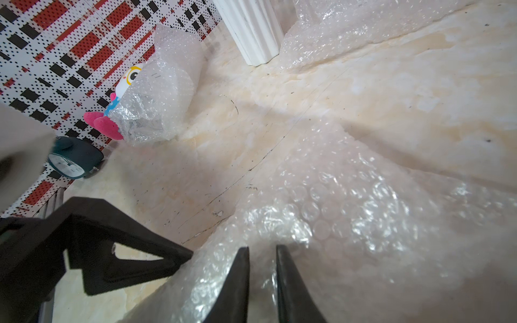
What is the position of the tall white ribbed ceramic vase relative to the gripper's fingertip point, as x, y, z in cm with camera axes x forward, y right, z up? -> (17.4, -1.5, 24.4)
